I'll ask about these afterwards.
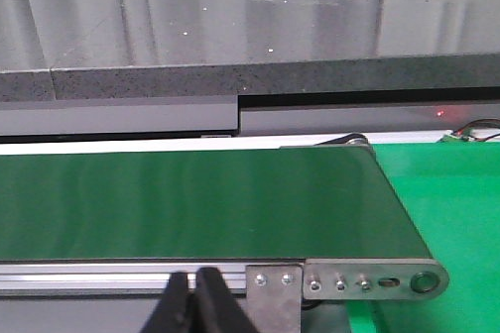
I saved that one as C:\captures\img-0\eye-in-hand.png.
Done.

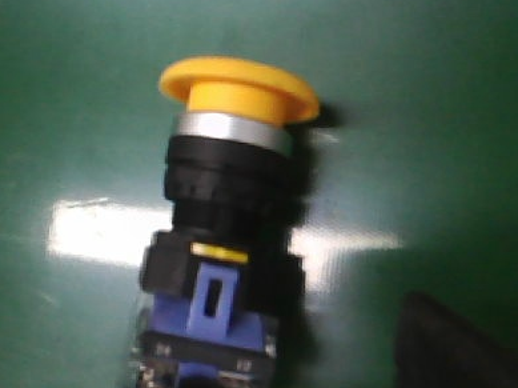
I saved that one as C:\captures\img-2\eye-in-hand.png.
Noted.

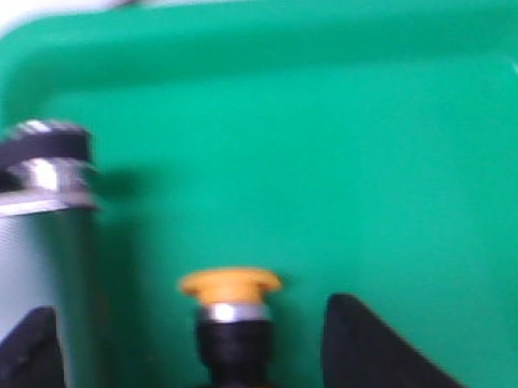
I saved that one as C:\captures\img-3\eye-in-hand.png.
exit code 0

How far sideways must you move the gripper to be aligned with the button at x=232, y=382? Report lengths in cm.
1.3 cm to the right

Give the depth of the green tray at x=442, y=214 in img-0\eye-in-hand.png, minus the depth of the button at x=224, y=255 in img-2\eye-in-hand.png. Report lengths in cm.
29.6 cm

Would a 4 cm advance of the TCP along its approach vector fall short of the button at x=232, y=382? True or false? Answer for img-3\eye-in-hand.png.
true

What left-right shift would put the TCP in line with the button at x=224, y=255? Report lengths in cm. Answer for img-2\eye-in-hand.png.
0.5 cm to the right

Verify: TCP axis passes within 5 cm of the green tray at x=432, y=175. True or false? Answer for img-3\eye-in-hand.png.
false

